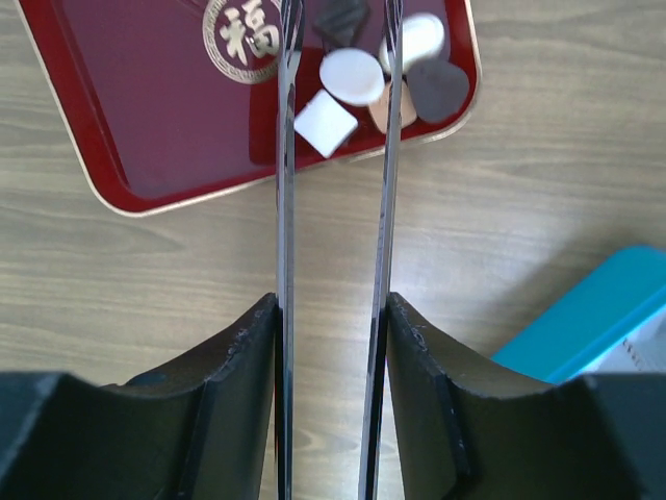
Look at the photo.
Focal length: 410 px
Which half of the frame is the better place to drop a tool that must not touch the part of the red tray seen at (170, 119), right or left?
Right

Is the red tray seen at (170, 119) neither right of the centre nor in the exact middle of the photo?
Yes

